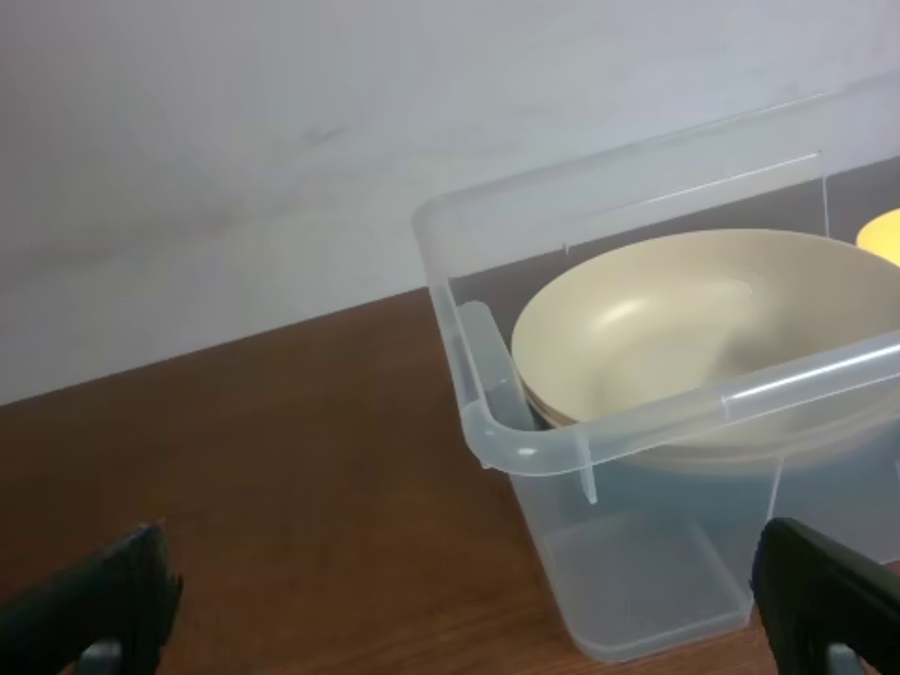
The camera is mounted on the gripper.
Question: Please report the distance between the lens and the cream bowl near column 715, row 329. Report lengths in cm.
Answer: 38.3 centimeters.

Question: teleop check: sideways distance from claw to the cream bowl near column 715, row 329 (cm)?
Answer: Right by 15.4 centimeters.

